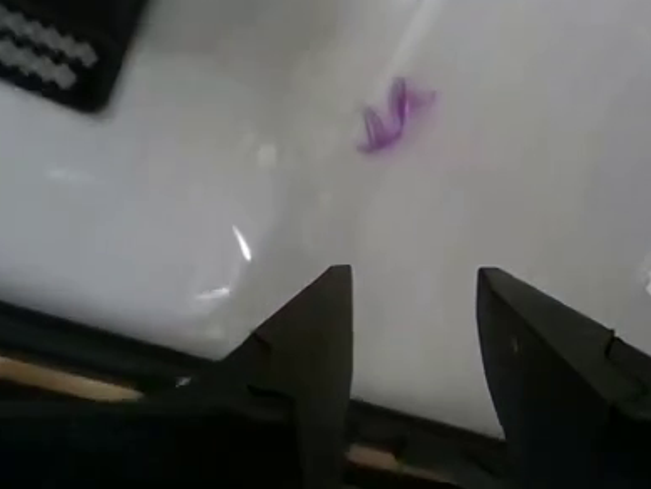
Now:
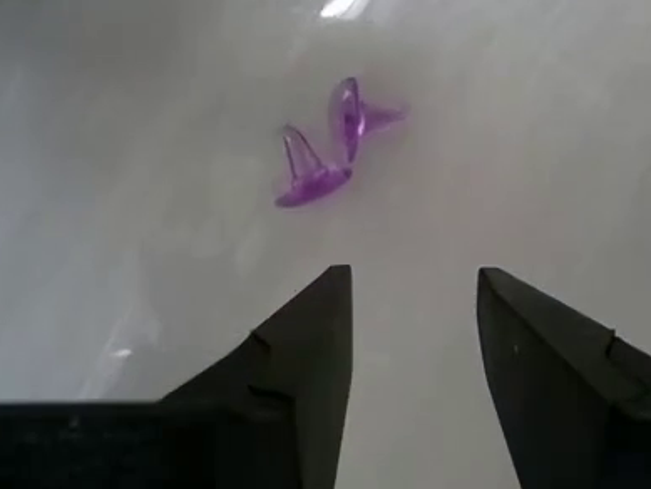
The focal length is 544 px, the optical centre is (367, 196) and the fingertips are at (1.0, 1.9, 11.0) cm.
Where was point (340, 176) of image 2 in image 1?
[395, 136]
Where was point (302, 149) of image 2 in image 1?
[374, 120]
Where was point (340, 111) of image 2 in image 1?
[395, 98]
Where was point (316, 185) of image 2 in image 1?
[382, 140]
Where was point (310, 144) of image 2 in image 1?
[379, 117]
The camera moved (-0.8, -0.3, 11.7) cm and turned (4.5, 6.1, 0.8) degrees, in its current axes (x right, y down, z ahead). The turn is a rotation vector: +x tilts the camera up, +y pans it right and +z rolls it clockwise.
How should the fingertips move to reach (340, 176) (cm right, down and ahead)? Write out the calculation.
Match in image 1: (395, 136)
Lens distortion: small
Without the rotation = (395, 136) rotated by (-4.5, -6.1, -0.8) degrees = (336, 179)
Disparity in x = 336 − 340 = -4 px, too small to triangulate
Depth by eye ≈ 17.2 cm
Right of the camera = (x − centre x) × depth / focal length = (340 − 367) × 17.2 / 544 = -0.9 cm
Down from the camera = (y − centre y) × depth / focal length = (176 − 196) × 17.2 / 544 = -0.6 cm
Offset = (right, down, depth) − fingertips = (-0.9, -0.6, 17.2) − (1.0, 1.9, 11.0) = (-1.9, -2.5, 6.2) cm
Between the fingers? no
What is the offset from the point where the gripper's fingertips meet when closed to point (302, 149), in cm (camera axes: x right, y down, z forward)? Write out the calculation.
Match in image 1: (374, 120)
Lens distortion: small
Without the rotation = (374, 120) rotated by (-4.5, -6.1, -0.8) degrees = (315, 163)
Disparity in y = 163 − 149 = 14 px
Pixels from centre = 163 − 196 = -33 px
Depth = (focal length × move down − pixels from centre × move ahead) / disparity = (544 × (-0.3) − (-33) × 11.7) / 14 = (-163.2 − (-386.1)) / 14 = 222.9 / 14 = 15.9 cm
Right of the camera = (x − centre x) × depth / focal length = (302 − 367) × 15.9 / 544 = -1.9 cm
Down from the camera = (y − centre y) × depth / focal length = (149 − 196) × 15.9 / 544 = -1.4 cm
Offset = (right, down, depth) − fingertips = (-1.9, -1.4, 15.9) − (1.0, 1.9, 11.0) = (-2.9, -3.3, 4.9) cm
Between the fingers? no
